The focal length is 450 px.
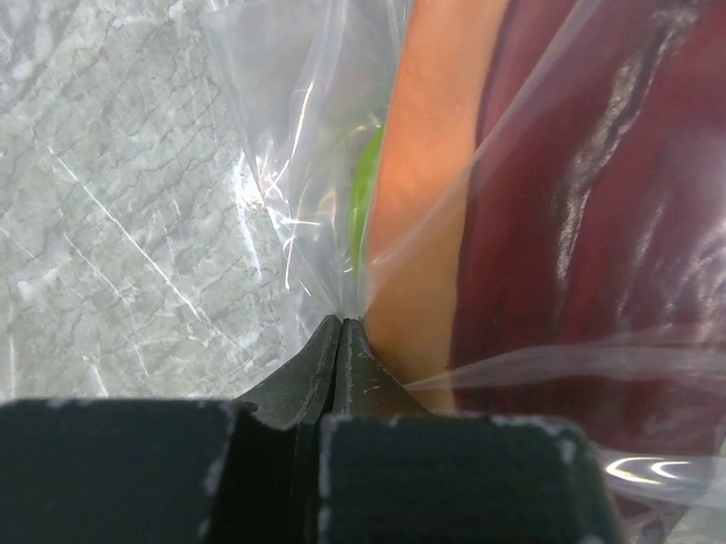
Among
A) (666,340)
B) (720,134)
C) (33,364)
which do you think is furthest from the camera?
(33,364)

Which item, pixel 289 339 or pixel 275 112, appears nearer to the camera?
pixel 275 112

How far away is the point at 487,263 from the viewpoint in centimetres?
17.1

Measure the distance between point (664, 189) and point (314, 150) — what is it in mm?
133

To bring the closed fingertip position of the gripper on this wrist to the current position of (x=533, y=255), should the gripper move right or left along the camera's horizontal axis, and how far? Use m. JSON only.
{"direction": "right", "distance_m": 0.074}

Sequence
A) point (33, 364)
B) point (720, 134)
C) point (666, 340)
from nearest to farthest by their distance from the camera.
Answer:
point (720, 134) → point (666, 340) → point (33, 364)

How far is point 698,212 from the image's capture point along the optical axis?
0.17 meters

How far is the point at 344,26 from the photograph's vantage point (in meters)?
0.15

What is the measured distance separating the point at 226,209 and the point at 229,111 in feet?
0.12

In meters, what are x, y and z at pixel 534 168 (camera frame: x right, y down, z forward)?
(0.065, -0.040, 0.165)

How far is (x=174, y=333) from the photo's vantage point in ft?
0.64

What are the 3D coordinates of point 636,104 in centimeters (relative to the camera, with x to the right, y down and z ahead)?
(9.9, -6.1, 15.7)

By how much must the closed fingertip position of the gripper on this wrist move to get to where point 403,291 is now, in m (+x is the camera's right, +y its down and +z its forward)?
(0.021, -0.012, 0.013)

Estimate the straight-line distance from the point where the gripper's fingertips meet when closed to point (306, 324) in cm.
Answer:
4.3

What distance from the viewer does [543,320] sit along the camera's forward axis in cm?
18.5

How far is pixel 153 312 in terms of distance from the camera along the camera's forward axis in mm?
193

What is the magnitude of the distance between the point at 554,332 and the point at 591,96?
93 millimetres

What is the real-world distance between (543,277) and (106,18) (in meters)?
0.19

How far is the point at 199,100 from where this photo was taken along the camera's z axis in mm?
165

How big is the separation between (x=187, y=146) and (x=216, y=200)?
0.02 m

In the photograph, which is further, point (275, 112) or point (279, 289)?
point (279, 289)

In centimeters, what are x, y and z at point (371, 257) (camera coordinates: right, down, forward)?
(0.4, -0.6, 16.4)

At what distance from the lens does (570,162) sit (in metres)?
0.17

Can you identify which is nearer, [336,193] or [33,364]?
[336,193]

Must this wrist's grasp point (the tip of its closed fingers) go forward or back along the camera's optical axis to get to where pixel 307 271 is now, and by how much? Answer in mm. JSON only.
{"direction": "forward", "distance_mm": 32}

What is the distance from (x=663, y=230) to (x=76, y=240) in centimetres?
23.8

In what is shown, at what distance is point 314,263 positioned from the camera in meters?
0.18
